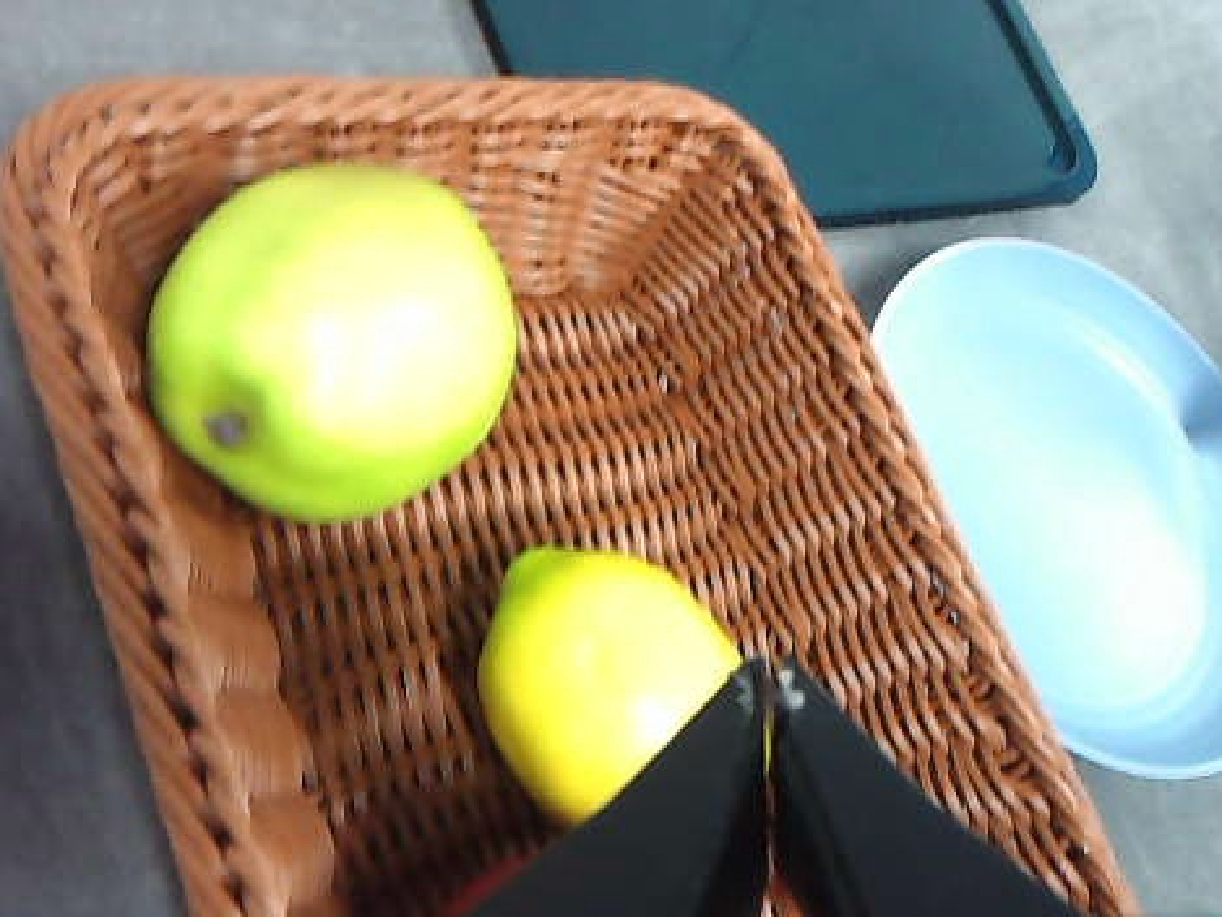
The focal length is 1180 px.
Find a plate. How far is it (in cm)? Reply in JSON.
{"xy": [1134, 543], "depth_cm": 44.9}
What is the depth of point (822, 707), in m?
0.117
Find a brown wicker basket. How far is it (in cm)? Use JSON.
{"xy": [702, 420], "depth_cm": 35.1}
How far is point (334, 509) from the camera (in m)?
0.250
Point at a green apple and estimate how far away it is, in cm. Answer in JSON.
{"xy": [329, 321], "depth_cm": 23.2}
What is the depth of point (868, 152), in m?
0.459
